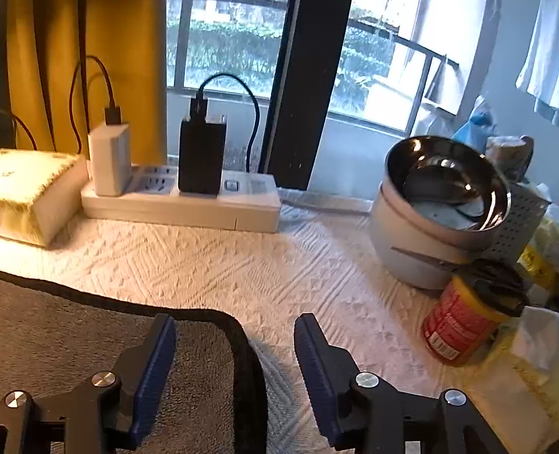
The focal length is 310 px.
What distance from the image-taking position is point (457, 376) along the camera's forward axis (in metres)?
0.193

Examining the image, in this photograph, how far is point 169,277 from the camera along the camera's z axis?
223 mm

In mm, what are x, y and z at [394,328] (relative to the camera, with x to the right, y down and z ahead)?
(94, 79, 227)

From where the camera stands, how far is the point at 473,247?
0.676ft

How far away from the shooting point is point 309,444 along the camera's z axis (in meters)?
0.141

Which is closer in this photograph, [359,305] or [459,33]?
[359,305]

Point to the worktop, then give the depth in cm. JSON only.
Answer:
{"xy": [239, 262], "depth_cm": 25.4}

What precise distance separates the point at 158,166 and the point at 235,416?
0.257m

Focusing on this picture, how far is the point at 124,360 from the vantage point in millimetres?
78

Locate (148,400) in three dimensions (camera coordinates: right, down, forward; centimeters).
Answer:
(-3.5, 4.8, 7.0)

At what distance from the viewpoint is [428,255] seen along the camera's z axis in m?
0.210

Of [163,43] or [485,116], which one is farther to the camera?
[485,116]

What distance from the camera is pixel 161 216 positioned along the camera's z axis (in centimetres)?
26.7

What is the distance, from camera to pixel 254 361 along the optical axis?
16.7 centimetres

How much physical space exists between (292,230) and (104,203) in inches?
7.22

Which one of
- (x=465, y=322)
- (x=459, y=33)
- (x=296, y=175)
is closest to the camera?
(x=465, y=322)

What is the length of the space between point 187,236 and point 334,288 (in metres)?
0.135

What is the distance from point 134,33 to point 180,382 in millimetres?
295
